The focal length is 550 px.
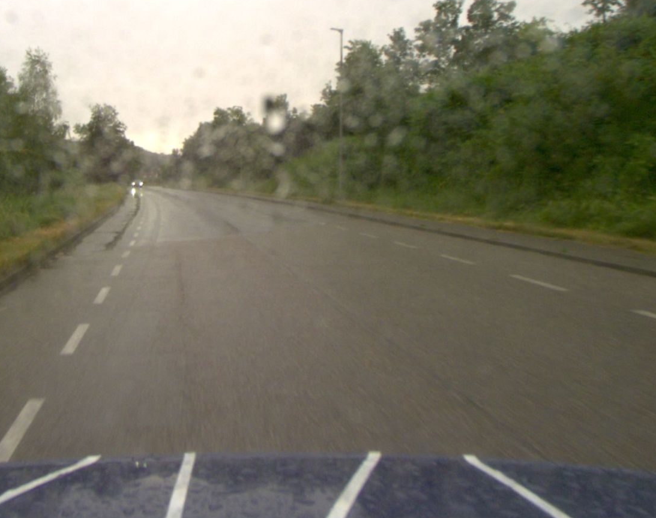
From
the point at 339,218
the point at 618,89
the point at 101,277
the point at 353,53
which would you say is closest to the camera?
the point at 101,277

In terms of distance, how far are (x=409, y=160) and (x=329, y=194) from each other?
3.80 m

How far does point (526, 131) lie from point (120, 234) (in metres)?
11.1

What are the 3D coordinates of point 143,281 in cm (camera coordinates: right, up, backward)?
(-298, -40, -848)

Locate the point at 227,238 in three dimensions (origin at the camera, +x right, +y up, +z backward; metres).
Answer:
(-2.71, 0.51, -14.15)

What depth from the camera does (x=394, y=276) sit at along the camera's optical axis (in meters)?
9.15

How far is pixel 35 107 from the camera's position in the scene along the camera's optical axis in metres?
30.5

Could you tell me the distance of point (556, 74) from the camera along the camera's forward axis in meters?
18.6

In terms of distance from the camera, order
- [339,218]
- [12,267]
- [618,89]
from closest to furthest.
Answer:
[12,267]
[618,89]
[339,218]

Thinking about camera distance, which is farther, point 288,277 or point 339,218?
point 339,218

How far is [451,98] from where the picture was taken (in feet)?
71.8

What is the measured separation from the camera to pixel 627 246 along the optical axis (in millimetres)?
11093

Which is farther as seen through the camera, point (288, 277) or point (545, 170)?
point (545, 170)

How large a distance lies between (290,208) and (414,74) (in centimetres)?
1223

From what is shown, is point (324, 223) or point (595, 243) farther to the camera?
point (324, 223)

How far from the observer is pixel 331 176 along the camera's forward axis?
113ft

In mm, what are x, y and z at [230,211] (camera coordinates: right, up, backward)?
(-4464, 2077, -24039)

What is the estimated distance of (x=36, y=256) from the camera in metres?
8.40

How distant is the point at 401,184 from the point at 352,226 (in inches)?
301

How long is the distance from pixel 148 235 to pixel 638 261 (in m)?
10.9

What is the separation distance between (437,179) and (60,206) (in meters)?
13.9

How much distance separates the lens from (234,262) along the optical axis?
10334mm

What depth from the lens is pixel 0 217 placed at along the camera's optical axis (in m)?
10.1
